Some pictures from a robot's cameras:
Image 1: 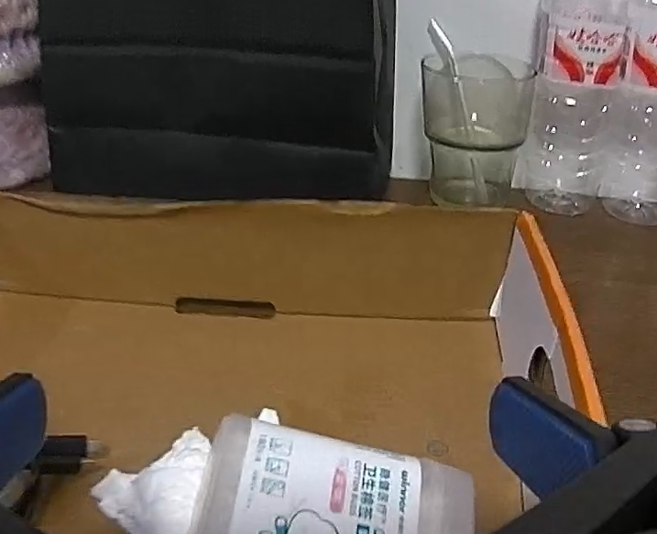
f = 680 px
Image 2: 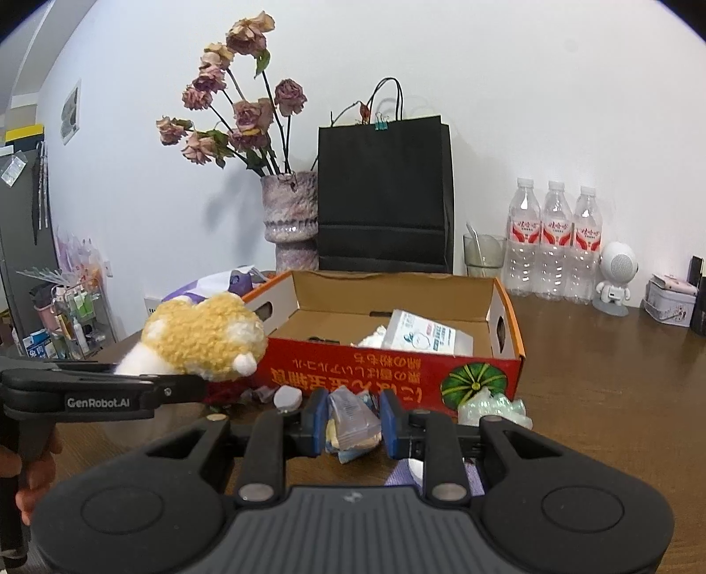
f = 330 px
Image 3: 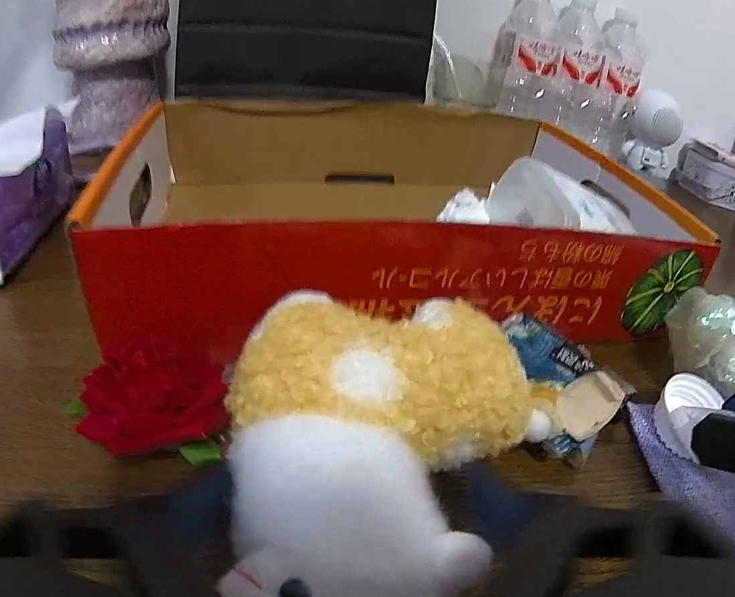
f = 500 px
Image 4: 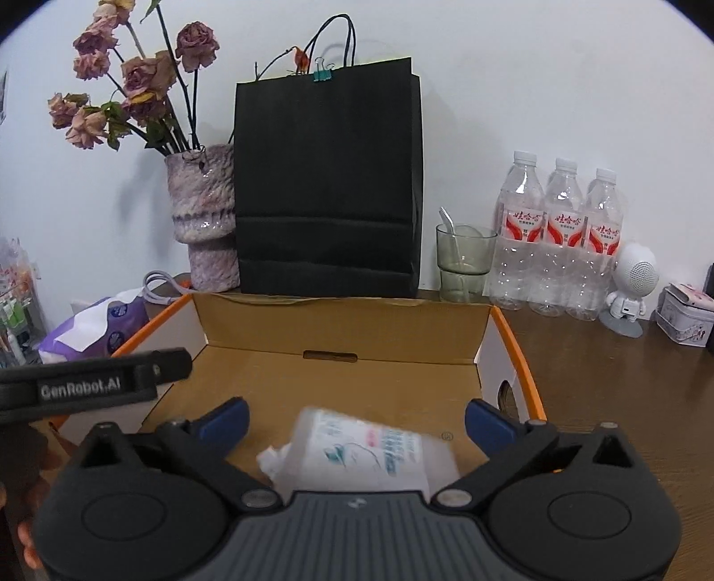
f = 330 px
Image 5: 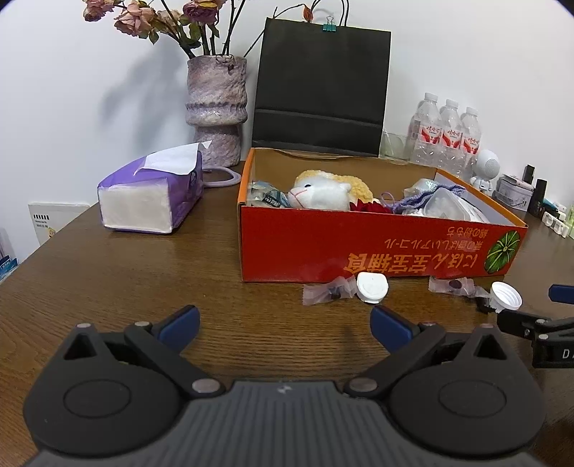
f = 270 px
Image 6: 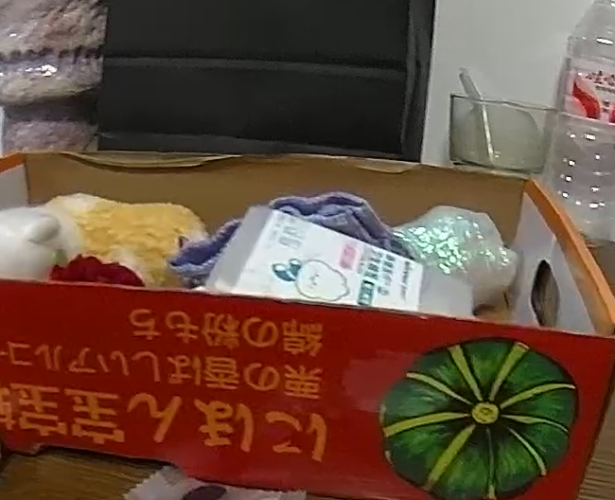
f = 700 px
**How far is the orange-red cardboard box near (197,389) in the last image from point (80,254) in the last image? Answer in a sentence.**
Measured point to point, the orange-red cardboard box near (197,389) in the last image and point (80,254) in the last image are 5.4 inches apart.

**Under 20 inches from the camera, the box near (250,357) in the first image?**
yes

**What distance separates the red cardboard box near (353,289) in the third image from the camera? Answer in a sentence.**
The camera is separated from the red cardboard box near (353,289) in the third image by 7.9 inches.

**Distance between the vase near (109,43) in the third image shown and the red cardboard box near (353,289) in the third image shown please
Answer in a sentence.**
Between the vase near (109,43) in the third image shown and the red cardboard box near (353,289) in the third image shown, the distance is 16.3 inches.

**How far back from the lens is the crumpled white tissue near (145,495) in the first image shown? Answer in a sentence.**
The distance between the lens and the crumpled white tissue near (145,495) in the first image shown is 9.0 inches.

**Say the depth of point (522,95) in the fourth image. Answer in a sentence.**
The depth of point (522,95) in the fourth image is 13.5 inches.

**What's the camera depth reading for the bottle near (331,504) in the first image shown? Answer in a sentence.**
From the lens, the bottle near (331,504) in the first image shown is about 7.5 inches away.

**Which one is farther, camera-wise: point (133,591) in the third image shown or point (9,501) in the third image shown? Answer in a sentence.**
Ranking point (133,591) in the third image shown and point (9,501) in the third image shown by depth, the farther comes out as point (9,501) in the third image shown.

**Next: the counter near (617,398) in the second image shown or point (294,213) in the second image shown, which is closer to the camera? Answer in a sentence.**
Measured from the camera, the closer of the counter near (617,398) in the second image shown and point (294,213) in the second image shown is the counter near (617,398) in the second image shown.

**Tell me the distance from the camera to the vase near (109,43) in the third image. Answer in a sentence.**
The vase near (109,43) in the third image lies at roughly 15.9 inches from the camera.

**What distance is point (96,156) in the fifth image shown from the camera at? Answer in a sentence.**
Seen from the camera, point (96,156) in the fifth image shown lies at a depth of 25.0 inches.

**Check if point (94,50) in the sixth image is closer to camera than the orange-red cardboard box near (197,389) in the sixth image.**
no

